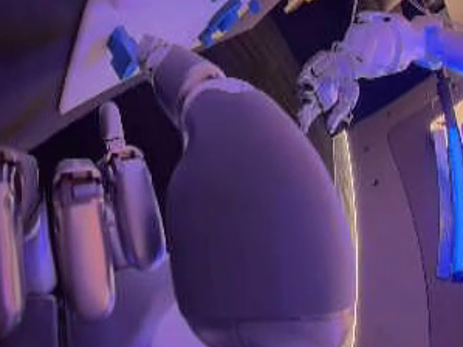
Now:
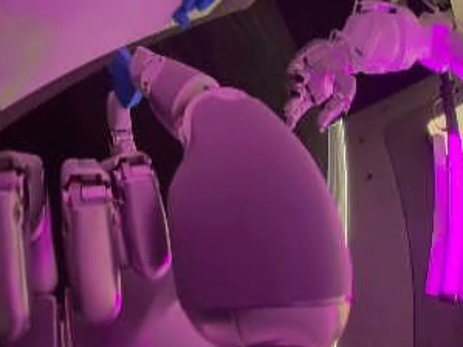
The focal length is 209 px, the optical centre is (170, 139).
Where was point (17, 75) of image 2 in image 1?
[85, 80]
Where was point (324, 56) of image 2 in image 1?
[328, 66]
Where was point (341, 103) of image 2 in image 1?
[347, 106]
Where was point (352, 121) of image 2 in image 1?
[356, 131]
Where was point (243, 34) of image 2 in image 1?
[247, 54]
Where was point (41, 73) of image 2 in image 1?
[99, 82]
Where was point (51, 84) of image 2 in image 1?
[99, 95]
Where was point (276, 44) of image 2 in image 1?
[278, 61]
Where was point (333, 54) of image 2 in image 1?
[336, 64]
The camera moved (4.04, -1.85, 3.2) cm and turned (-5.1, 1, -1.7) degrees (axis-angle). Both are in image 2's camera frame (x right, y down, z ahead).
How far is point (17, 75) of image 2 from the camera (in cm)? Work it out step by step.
Match in image 1: (85, 80)
Lens distortion: too large to triangulate
Depth ≈ 12.9 cm
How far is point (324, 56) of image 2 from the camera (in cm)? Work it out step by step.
Match in image 1: (328, 66)
Lens distortion: too large to triangulate
Depth ≈ 28.6 cm
